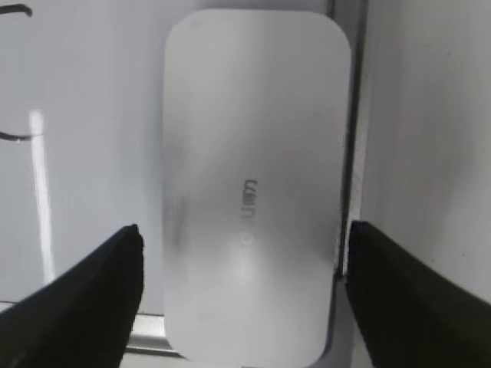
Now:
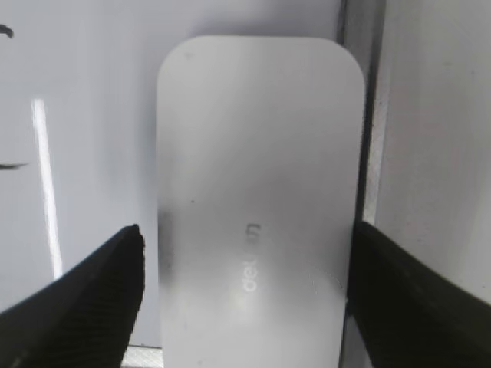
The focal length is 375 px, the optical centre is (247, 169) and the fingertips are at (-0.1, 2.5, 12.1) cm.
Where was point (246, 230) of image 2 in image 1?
[244, 186]
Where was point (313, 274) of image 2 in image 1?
[304, 237]
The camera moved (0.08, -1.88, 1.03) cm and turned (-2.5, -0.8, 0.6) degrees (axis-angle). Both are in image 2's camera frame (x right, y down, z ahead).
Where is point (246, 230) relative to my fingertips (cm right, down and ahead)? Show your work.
In image 1: (244, 186)
Lens distortion: small
Corrected for the turn = (244, 186) rotated by (2.5, 0.8, -0.6) degrees = (249, 170)
Shift in y = 170 − 230 = -60 px
Pixels from centre = 170 − 169 = 1 px
Depth = (focal length × move down − pixels from centre × move ahead) ÷ shift = (375 × (-1.88) − 1 × 1.03) ÷ (-60) = (-705 − 1.03) ÷ (-60) = -706.03 ÷ (-60) = 11.8 cm
Right of the camera = (x − centre x) × depth ÷ focal length = (246 − 247) × 11.8 ÷ 375 = 0.0 cm
Down from the camera = (y − centre y) × depth ÷ focal length = (230 − 169) × 11.8 ÷ 375 = 1.9 cm
Offset = (right, down, depth) − fingertips = (0.0, 1.9, 11.8) − (-0.1, 2.5, 12.1) = (0.1, -0.6, -0.3) cm
Would the fingertips close on that exact spot? yes
